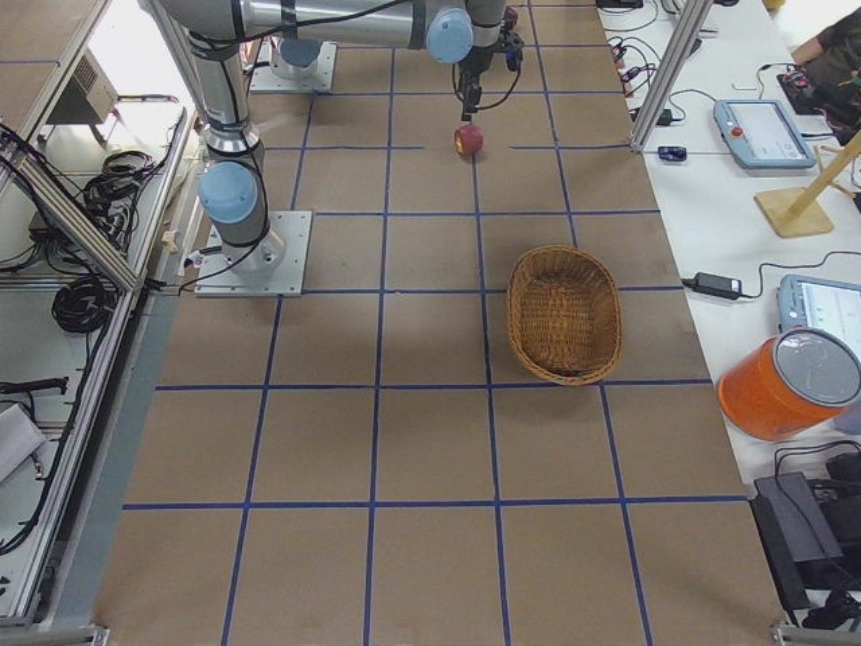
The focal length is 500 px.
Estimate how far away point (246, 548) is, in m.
0.91
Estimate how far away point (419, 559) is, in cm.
90.1
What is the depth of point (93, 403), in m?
1.75
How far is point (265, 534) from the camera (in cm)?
92.2
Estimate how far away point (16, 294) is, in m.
1.96
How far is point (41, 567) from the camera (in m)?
1.51
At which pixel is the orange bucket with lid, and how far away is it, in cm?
(798, 382), 91.8 cm
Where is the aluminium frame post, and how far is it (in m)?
(690, 27), 1.100 m
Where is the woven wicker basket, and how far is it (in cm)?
(565, 315), 112.4 cm
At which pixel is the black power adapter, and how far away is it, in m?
(701, 281), 1.264 m
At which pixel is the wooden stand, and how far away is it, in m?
(798, 211), 1.366 m
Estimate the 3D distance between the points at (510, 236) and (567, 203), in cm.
18.7
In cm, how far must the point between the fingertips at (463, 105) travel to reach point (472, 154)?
25.8
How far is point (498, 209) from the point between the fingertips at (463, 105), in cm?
27.9
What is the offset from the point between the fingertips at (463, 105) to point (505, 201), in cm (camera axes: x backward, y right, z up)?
-17.7, 12.3, -17.9
